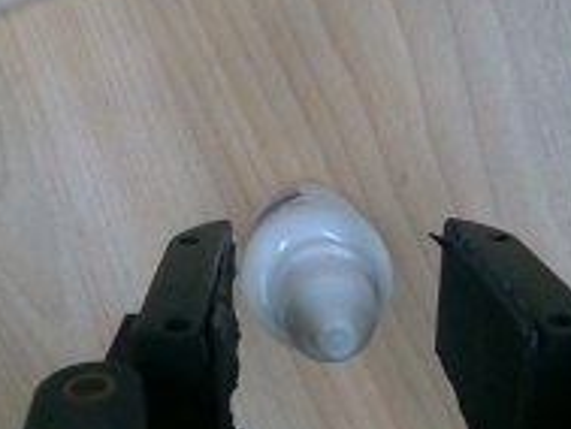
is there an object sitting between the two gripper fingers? Yes, there's one between the fingers.
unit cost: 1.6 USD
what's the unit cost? 1.6 USD
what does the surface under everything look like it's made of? It looks like wood or a wood-grain laminate.
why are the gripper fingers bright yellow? They're not yellow, they're black.
What's the distance to the spot at pixel (x=176, y=351) from the camera position? That's 2.8 inches.
Please report the distance between the lens and the white bottle at (x=318, y=273). Roughly 3.8 inches from the viewpoint.
Would you say the spot at pixel (x=358, y=173) lies more than 4.9 inches from where the camera is? Yes.
